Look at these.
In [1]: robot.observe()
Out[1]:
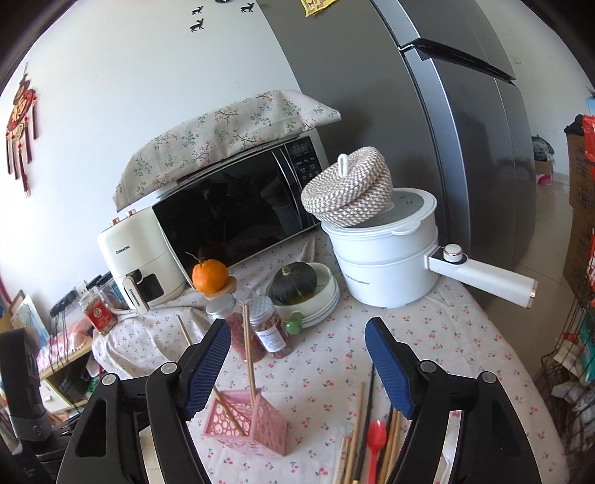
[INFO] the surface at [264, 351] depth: 44.2 centimeters.
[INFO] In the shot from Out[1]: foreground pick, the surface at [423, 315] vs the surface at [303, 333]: The surface at [423, 315].
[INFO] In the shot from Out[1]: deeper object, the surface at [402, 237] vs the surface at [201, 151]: The surface at [201, 151].
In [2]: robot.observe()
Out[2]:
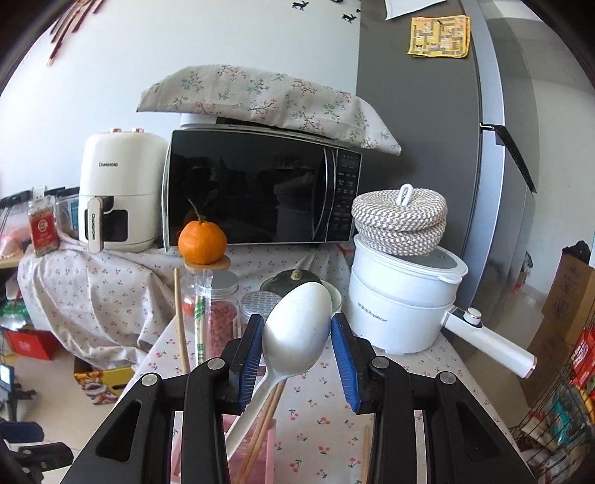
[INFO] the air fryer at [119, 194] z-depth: 37.4 centimeters.
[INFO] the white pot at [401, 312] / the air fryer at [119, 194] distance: 61.2 centimeters.
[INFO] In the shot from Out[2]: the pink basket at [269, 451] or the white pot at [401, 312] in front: The pink basket.
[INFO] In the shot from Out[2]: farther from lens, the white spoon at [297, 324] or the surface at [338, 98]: The surface at [338, 98].
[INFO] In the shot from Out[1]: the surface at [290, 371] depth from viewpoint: 38.6 centimeters.
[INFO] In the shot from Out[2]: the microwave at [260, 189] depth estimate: 46.6 centimeters.
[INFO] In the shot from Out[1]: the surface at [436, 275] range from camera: 41.1 centimeters.
